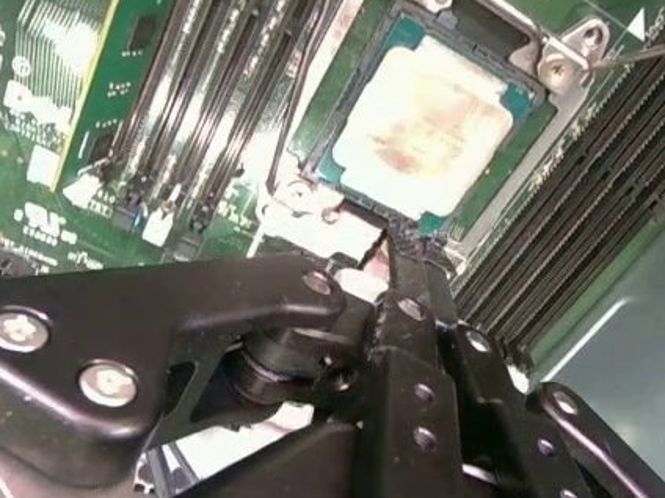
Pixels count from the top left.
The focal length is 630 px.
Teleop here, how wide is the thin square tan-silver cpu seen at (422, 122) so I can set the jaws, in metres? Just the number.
0.043
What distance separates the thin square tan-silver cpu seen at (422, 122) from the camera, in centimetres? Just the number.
18.0
